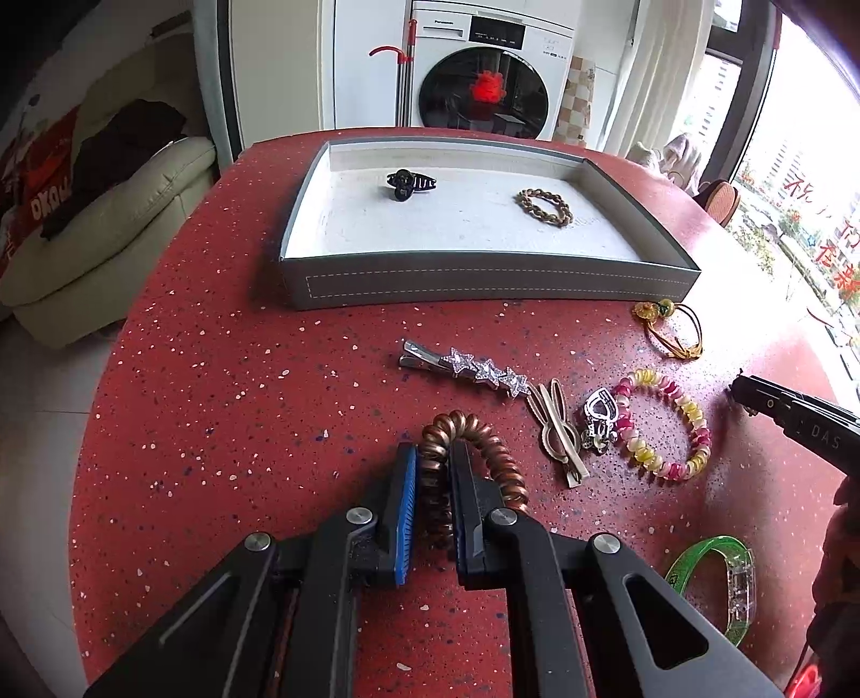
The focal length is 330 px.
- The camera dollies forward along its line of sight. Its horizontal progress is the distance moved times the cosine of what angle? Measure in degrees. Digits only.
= 53
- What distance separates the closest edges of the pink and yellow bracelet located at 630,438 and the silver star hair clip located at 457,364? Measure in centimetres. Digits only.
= 5
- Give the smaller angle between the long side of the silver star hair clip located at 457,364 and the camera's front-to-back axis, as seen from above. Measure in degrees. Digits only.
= 78
